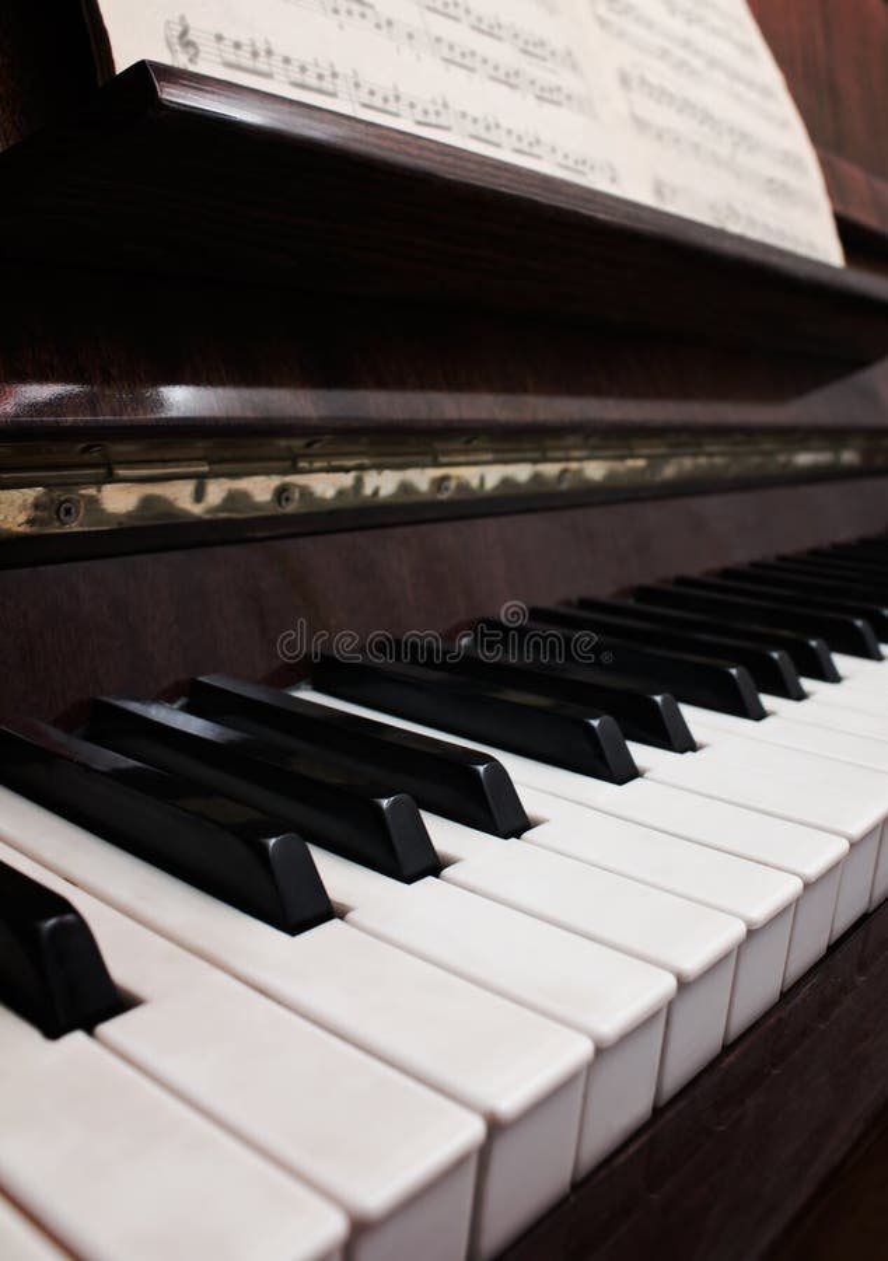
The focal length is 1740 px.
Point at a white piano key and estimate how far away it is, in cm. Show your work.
Pixel: (691, 825)
Edge pixels: (300, 687), (838, 889)
Size in the image = sqrt((838 - 300)^2 + (889 - 687)^2) = 575 px
Real size: about 12.8 cm
Depth = focal length * real size / size in the image = 1740 * 12.8 / 575 = 38.7 cm
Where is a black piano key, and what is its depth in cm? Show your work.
Pixel: (275, 785)
Edge pixels: (93, 706), (437, 858)
Size in the image = sqrt((437 - 93)^2 + (858 - 706)^2) = 376 px
Real size: about 8.2 cm
Depth = focal length * real size / size in the image = 1740 * 8.2 / 376 = 37.9 cm
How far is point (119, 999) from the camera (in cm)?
30.7
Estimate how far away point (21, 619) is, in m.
0.413
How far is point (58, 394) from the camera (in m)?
0.408
